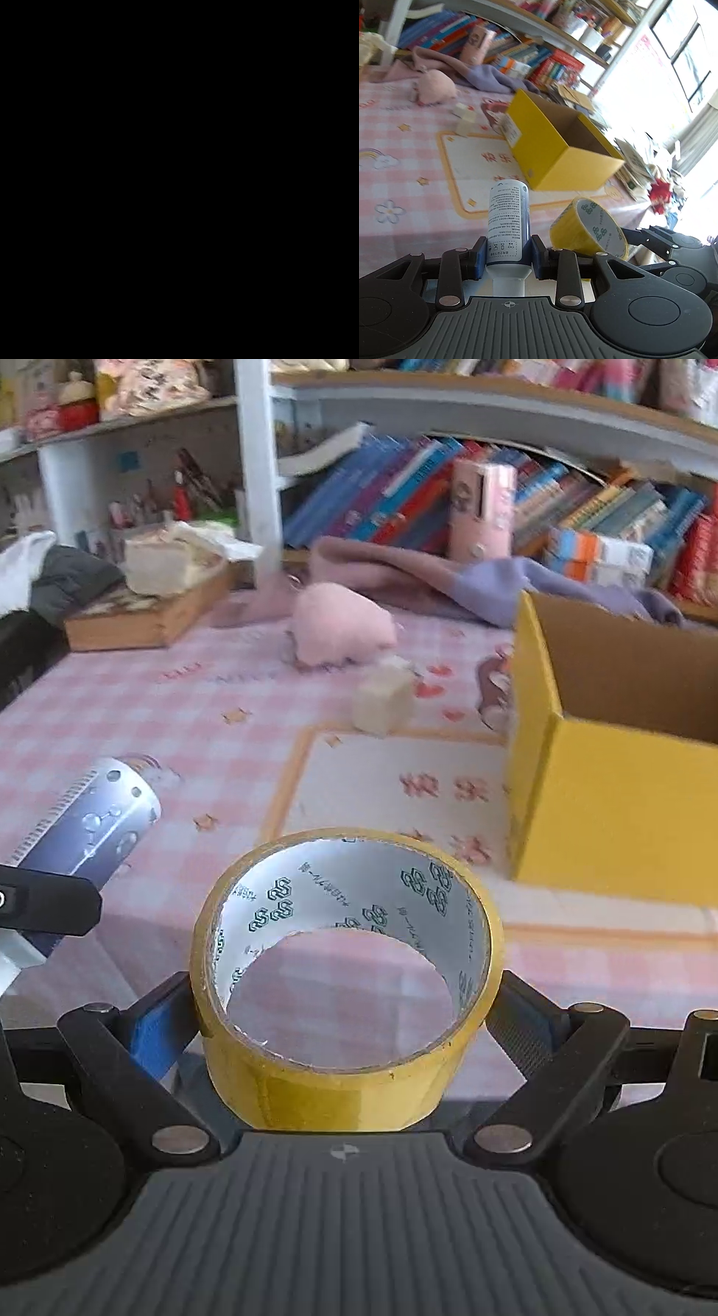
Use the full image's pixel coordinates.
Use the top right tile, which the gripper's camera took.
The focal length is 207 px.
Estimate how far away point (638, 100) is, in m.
1.52
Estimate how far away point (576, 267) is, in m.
0.08
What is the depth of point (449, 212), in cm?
28.5
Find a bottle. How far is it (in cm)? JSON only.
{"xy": [509, 221], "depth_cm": 13.7}
